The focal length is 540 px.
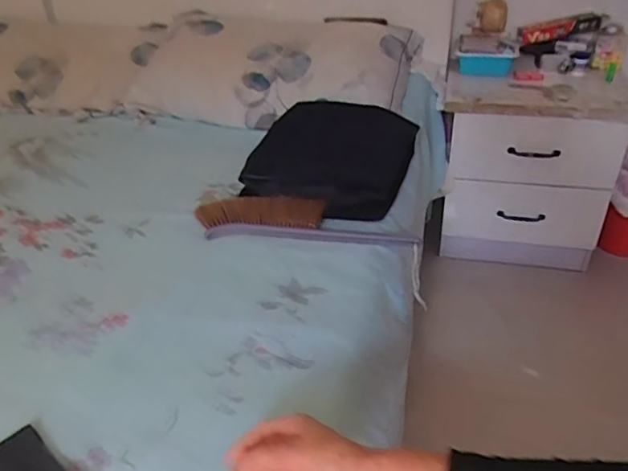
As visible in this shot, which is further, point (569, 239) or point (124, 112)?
point (569, 239)

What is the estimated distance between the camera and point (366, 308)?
73.7 cm

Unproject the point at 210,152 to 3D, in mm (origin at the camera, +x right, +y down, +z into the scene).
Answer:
(-214, -172, 1108)

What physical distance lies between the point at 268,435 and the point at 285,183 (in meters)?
0.503

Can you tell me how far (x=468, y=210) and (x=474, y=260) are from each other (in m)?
0.163

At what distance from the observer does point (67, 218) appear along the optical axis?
951 millimetres

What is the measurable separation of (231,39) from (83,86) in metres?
0.408

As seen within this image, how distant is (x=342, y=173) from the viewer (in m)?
0.875

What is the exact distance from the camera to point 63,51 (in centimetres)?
137.5

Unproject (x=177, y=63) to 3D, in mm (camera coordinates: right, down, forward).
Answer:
(-313, -394, 1232)

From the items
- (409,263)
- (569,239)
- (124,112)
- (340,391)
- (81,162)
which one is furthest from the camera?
(569,239)

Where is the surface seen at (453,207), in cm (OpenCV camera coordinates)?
(37.1, -7.4, 142.5)

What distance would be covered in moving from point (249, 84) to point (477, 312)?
89.5 cm

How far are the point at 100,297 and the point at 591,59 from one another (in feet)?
4.122

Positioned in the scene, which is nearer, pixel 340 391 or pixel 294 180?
pixel 340 391

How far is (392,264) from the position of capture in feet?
2.666

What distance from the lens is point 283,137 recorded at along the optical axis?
0.893 meters

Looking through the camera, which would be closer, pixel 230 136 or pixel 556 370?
pixel 230 136

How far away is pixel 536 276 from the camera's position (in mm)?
1487

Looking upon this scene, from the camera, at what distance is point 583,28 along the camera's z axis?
4.312 ft

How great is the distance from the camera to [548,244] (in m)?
1.432

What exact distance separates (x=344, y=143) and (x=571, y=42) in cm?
78.0

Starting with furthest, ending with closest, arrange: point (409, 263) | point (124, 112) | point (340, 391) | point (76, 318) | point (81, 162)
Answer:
point (124, 112)
point (81, 162)
point (409, 263)
point (76, 318)
point (340, 391)
